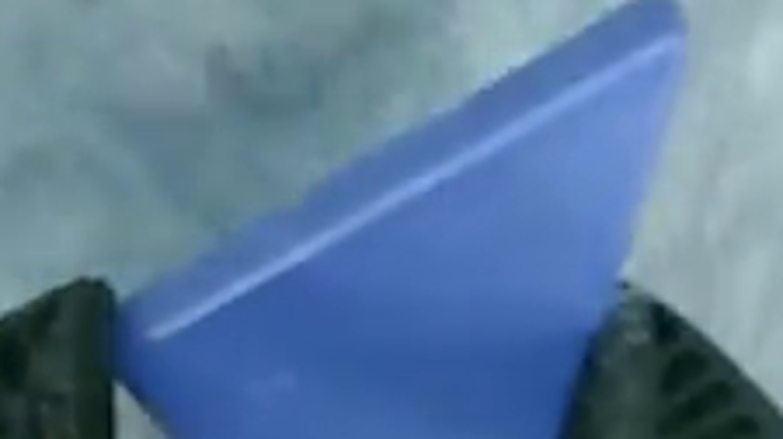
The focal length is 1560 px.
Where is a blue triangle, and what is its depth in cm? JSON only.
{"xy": [401, 332], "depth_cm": 11.7}
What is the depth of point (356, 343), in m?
0.117
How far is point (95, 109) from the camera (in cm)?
13.6
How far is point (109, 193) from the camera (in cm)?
13.8
